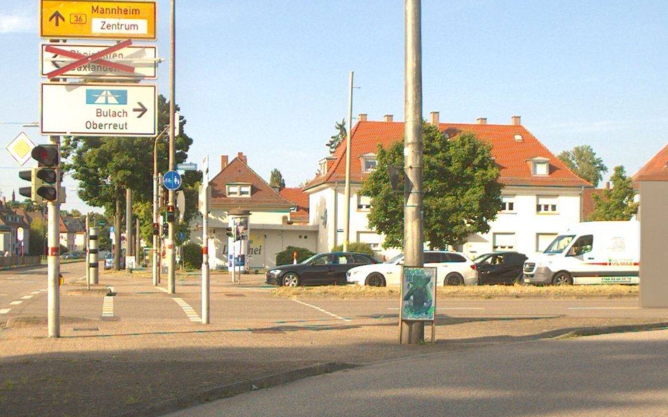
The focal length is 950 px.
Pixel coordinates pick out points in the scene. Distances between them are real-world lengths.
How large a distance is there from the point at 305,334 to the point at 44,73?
6305mm

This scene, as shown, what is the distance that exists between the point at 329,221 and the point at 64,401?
208ft

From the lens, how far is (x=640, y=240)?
36.7 metres

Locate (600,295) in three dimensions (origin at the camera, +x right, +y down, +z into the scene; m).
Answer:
(8.51, 2.65, 30.60)

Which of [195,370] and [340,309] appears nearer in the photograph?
[195,370]

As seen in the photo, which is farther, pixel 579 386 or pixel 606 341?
pixel 606 341

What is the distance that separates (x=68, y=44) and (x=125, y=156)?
46581 mm

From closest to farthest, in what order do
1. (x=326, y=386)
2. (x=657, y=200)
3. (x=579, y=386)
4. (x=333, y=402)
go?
(x=333, y=402) < (x=326, y=386) < (x=579, y=386) < (x=657, y=200)

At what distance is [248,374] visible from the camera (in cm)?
1078

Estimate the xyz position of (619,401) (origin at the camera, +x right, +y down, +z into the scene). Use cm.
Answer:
(313, 202, 1045)

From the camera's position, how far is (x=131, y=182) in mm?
62155

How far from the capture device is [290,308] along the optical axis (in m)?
24.8

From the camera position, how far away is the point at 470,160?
58779mm

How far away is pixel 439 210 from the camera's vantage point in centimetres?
5777

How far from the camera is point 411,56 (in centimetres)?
1625

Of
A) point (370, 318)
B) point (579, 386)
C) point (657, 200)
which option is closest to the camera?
point (579, 386)

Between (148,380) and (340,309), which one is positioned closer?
(148,380)

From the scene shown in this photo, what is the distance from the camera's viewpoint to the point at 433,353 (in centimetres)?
1483

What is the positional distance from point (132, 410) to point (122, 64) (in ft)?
28.9

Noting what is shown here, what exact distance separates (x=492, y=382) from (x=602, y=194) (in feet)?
168

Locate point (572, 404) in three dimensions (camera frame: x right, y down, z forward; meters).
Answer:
(2.52, 1.99, 10.07)

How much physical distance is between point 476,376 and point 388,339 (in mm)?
4498

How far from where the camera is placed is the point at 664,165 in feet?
262
